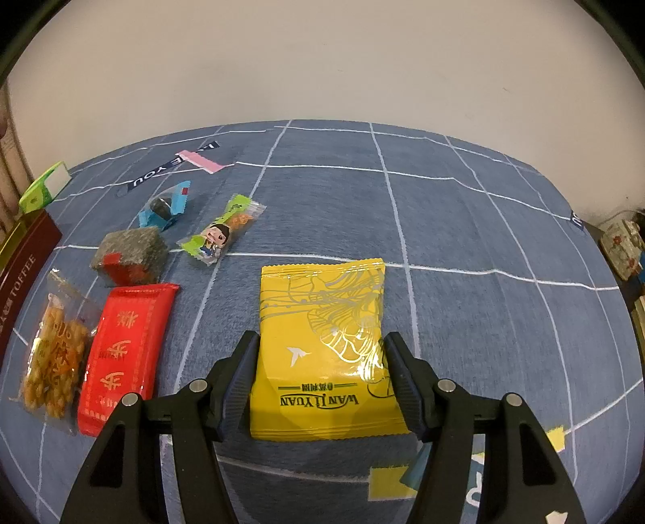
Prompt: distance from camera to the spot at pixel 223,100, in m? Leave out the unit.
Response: 0.318

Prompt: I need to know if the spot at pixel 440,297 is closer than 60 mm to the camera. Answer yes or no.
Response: No

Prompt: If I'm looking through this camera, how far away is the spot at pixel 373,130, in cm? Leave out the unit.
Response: 31.2

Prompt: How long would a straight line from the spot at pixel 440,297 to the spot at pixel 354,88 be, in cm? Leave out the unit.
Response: 33.4

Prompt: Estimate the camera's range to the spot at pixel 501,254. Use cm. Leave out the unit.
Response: 16.7

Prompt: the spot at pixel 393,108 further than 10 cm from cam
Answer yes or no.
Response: Yes

